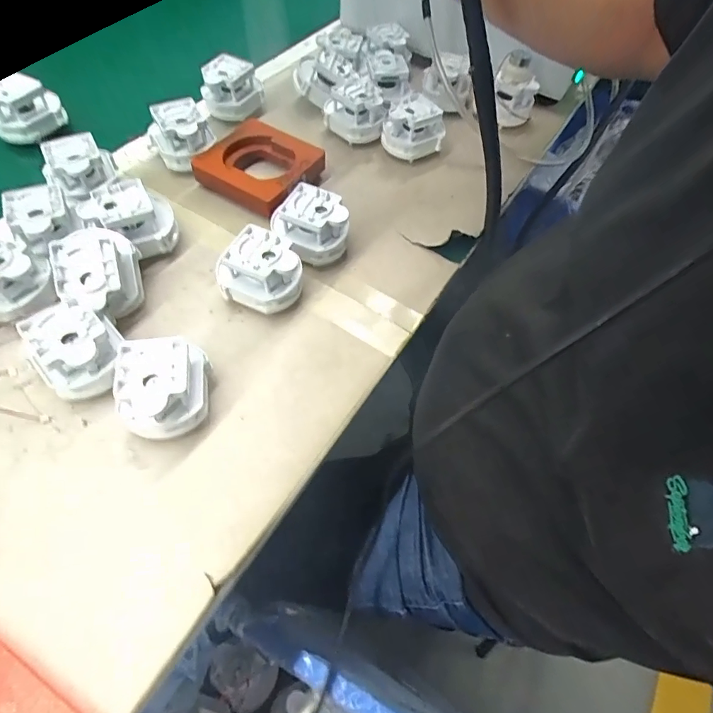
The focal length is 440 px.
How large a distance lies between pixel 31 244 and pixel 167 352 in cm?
16.6

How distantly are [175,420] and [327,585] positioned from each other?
292 millimetres

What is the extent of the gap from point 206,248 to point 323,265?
4.31 inches

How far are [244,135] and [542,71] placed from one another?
0.36 metres

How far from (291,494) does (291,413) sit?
6.2cm

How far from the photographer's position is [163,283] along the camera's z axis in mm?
387

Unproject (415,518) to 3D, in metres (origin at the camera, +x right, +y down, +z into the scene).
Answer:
(0.060, 0.163, 0.448)

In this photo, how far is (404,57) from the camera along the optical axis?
54.9 centimetres

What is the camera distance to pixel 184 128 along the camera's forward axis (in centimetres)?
42.2

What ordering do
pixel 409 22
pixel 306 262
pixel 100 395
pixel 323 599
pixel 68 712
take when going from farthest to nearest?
pixel 409 22, pixel 323 599, pixel 306 262, pixel 100 395, pixel 68 712

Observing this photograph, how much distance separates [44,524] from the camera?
0.928 ft

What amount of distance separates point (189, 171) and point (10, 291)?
0.20 metres

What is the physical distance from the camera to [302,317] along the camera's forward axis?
388 millimetres

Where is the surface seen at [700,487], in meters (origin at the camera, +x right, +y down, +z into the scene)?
(0.135, 0.051, 0.175)

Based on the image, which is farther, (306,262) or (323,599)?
(323,599)

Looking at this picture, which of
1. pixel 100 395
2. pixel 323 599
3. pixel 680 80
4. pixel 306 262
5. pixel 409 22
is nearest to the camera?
pixel 680 80

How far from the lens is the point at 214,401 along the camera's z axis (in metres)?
0.34

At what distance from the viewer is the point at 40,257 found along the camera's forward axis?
359mm

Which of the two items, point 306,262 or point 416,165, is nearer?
point 306,262

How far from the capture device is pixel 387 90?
50.2cm

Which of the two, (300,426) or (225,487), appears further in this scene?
(300,426)

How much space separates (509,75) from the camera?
0.51 m

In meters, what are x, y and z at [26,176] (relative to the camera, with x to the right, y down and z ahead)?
(-0.460, -0.251, 0.620)
